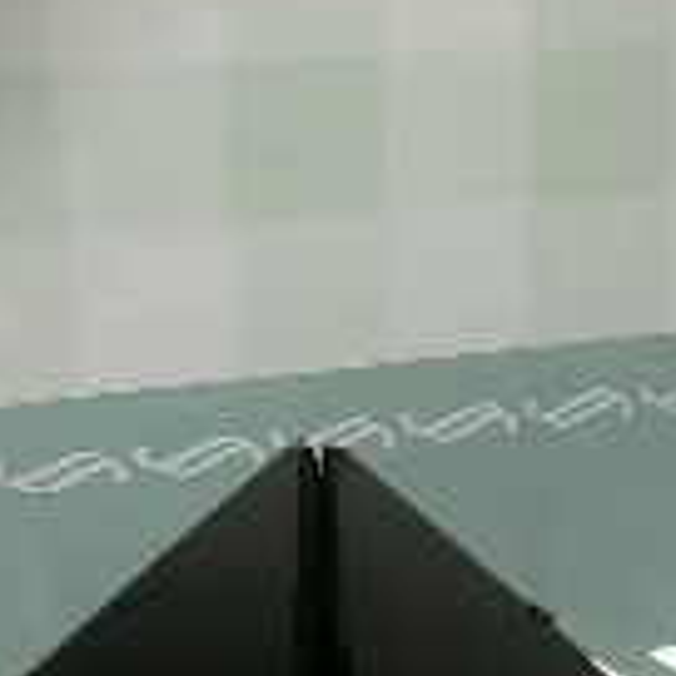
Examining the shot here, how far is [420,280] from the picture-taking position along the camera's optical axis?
0.305 m

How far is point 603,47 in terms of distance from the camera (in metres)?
0.303

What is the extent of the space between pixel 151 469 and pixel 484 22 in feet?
0.454

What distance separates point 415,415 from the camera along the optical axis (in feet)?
1.028

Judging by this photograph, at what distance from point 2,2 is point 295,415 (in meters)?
0.121

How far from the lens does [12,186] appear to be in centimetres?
27.5

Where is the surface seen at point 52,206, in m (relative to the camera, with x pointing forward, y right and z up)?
(0.278, -0.067, 0.031)

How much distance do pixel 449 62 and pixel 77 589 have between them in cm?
16.1

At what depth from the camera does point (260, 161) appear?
0.288 m

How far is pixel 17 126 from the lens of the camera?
0.893 ft

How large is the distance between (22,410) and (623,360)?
0.158 meters

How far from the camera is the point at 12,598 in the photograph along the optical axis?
29.8 centimetres

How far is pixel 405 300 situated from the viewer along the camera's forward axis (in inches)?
12.02

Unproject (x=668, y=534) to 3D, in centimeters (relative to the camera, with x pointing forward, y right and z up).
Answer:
(34.1, 9.4, -5.6)

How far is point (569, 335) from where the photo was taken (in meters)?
0.319

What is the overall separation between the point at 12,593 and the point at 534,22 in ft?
0.632

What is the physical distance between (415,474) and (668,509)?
7.7 centimetres

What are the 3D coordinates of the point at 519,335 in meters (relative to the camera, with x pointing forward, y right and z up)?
(0.315, 0.048, 0.001)
